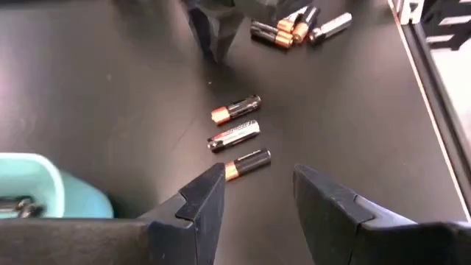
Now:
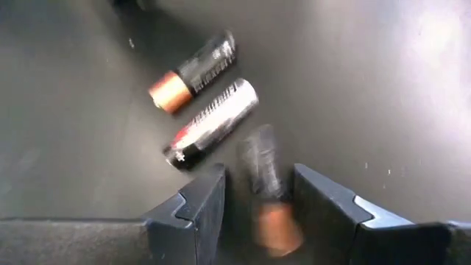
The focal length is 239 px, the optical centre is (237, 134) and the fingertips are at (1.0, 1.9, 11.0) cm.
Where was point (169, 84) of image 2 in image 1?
[221, 112]
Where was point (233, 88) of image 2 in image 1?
[249, 123]
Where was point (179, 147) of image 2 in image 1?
[215, 140]
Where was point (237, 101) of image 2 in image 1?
[248, 130]
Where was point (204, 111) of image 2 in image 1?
[232, 129]
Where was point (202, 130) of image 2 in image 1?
[228, 137]
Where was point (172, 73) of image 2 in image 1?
[224, 107]
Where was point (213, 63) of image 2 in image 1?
[245, 108]
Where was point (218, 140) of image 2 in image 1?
[233, 144]
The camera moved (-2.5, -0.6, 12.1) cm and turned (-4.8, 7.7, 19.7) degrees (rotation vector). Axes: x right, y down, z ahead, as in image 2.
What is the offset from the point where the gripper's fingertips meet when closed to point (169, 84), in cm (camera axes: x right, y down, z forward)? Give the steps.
Same point in image 1: (221, 112)
Lens distortion: small
Without the rotation = (221, 112) rotated by (4.8, -7.7, -19.7) degrees = (178, 104)
Parallax in y = 104 − 84 = 20 px
Pixels from centre = 104 − 134 = -30 px
Depth = (focal length × move down − pixels from centre × move ahead) / parallax = (239 × (-0.6) − (-30) × 12.1) / 20 = (-143.4 − (-363)) / 20 = 219.6 / 20 = 11.0 cm
Right of the camera = (x − centre x) × depth / focal length = (169 − 237) × 11.0 / 239 = -3.1 cm
Down from the camera = (y − centre y) × depth / focal length = (84 − 134) × 11.0 / 239 = -2.3 cm
From the fingertips = (right, down, depth) − fingertips = (-3.1, -2.3, 11.0) − (1.0, 1.9, 11.0) = (-4.1, -4.2, 0.0) cm
Between the fingers? no
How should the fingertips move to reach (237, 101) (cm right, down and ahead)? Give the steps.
Same point in image 1: (248, 130)
Lens distortion: small
Without the rotation = (248, 130) rotated by (4.8, -7.7, -19.7) degrees = (211, 112)
Parallax in x = 211 − 237 = -26 px
Pixels from centre = 211 − 237 = -26 px
Depth = (focal length × move right − pixels from centre × move ahead) / parallax = (239 × (-2.5) − (-26) × 12.1) / (-26) = (-597.5 − (-314.6)) / (-26) = -282.9 / (-26) = 10.9 cm
Right of the camera = (x − centre x) × depth / focal length = (237 − 237) × 10.9 / 239 = 0.0 cm
Down from the camera = (y − centre y) × depth / focal length = (101 − 134) × 10.9 / 239 = -1.5 cm
From the fingertips = (right, down, depth) − fingertips = (0.0, -1.5, 10.9) − (1.0, 1.9, 11.0) = (-1.0, -3.4, -0.1) cm
Between the fingers? no
